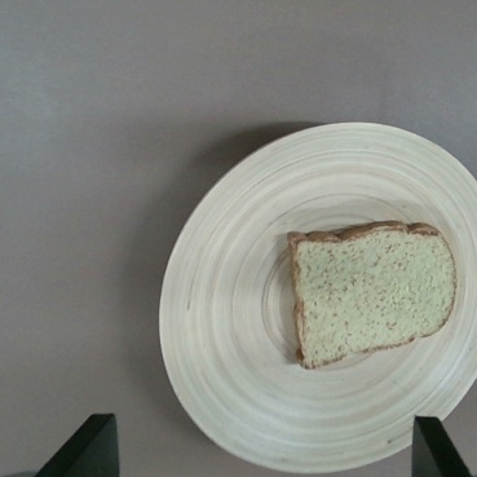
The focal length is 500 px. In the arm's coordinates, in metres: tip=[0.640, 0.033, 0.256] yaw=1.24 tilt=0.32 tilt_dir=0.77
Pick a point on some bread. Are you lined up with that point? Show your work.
Bread: pixel (374, 286)
Where the gripper would land: (195, 274)
Error right in the picture ≈ 0.149 m
Error up in the picture ≈ -0.026 m
Picture right, in the arm's axes = (cos(yaw), sin(yaw)) = (cos(1.24), sin(1.24)) = (0.325, 0.946)
Picture up, in the arm's axes = (-sin(yaw), cos(yaw)) = (-0.946, 0.325)
Move = error right × picture right + error up × picture up = 0.149 × (0.325, 0.946) + (-0.026) × (-0.946, 0.325) = (0.073, 0.133) m
New position = tip + move = (0.640, 0.033) + (0.073, 0.133) = (0.713, 0.166) m
Length of the move = √(0.073² + 0.133²) = 0.152 m
Lined up (within 0.02 m)? 0.152 ≥ 0.02, so no
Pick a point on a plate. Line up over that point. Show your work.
Plate: pixel (341, 415)
Where the gripper would land: (195, 274)
Error right in the picture ≈ 0.125 m
Error up in the picture ≈ -0.151 m
Picture right, in the arm's axes = (cos(yaw), sin(yaw)) = (cos(1.24), sin(1.24)) = (0.325, 0.946)
Picture up, in the arm's axes = (-sin(yaw), cos(yaw)) = (-0.946, 0.325)
Move = error right × picture right + error up × picture up = 0.125 × (0.325, 0.946) + (-0.151) × (-0.946, 0.325) = (0.183, 0.069) m
New position = tip + move = (0.640, 0.033) + (0.183, 0.069) = (0.823, 0.102) m
Length of the move = √(0.183² + 0.069²) = 0.196 m
Lined up before moving (within 0.02 m)? 0.196 ≥ 0.02, so no
